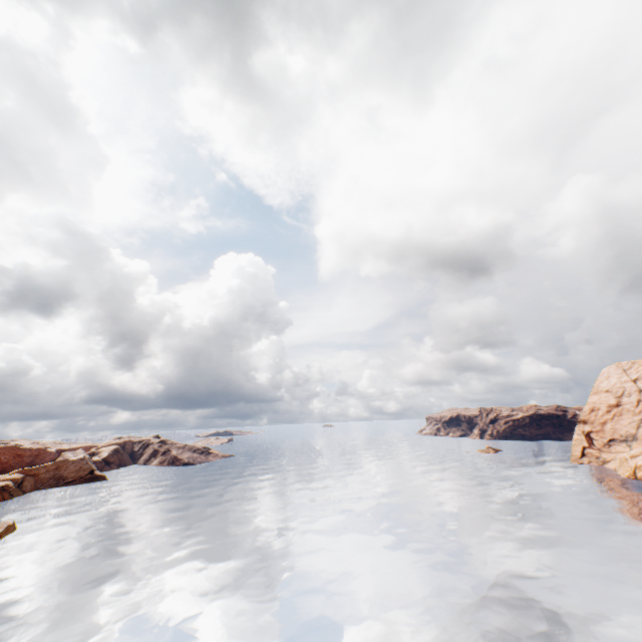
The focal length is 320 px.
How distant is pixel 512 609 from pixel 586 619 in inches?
209

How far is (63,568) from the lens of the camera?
39656 millimetres

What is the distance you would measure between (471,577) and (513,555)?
822 cm

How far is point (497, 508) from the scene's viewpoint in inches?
2144

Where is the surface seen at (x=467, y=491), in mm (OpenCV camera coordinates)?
(30216, 34959, 66000)

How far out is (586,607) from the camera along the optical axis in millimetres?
27438

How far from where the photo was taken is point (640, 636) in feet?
78.2

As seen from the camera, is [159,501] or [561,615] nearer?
[561,615]

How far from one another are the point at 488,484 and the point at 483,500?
1391 centimetres

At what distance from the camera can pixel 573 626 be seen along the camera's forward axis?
25219 mm

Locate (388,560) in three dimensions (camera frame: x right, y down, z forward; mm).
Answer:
(7943, 28066, 37656)

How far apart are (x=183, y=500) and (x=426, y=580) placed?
5633 centimetres

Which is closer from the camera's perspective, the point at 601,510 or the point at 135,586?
the point at 135,586

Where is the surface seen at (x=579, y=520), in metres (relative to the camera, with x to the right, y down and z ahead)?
(38.07, 29.35, 47.31)

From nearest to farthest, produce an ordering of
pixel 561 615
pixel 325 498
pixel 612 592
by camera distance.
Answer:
pixel 561 615 → pixel 612 592 → pixel 325 498

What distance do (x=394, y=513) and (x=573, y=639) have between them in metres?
32.5

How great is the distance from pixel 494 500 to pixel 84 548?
66748 mm

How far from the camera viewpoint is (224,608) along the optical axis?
29.8 metres

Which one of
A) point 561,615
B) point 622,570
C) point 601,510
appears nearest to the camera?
point 561,615

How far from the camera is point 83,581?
119 ft

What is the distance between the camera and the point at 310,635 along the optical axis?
84.0 feet

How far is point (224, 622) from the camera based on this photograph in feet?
91.1

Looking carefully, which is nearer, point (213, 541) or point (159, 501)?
point (213, 541)
